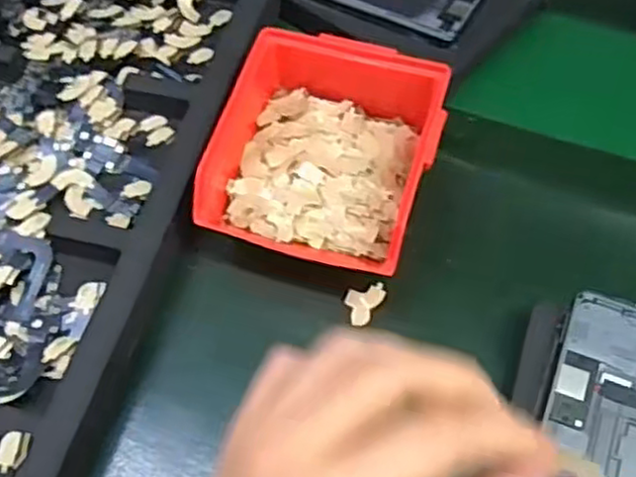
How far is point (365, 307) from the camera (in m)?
0.41
